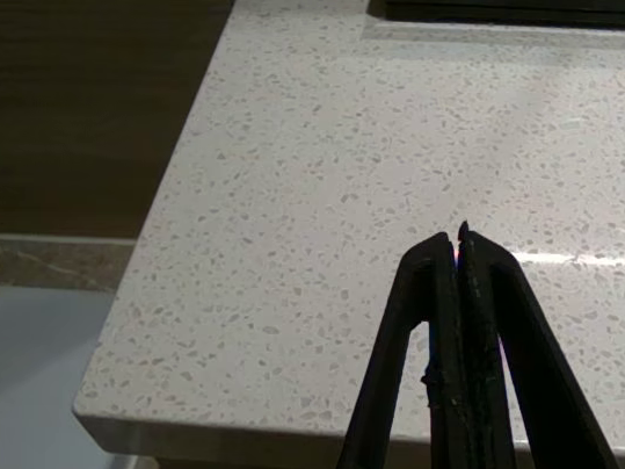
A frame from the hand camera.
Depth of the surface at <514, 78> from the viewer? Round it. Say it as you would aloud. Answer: forty-two centimetres
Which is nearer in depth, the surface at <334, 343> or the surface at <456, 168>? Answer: the surface at <334, 343>
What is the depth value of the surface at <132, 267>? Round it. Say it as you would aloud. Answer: thirty-seven centimetres
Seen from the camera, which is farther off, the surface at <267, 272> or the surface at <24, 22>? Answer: the surface at <24, 22>
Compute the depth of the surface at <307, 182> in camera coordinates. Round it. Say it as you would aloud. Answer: thirty-nine centimetres
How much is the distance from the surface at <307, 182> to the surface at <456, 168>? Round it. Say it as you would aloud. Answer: eight centimetres
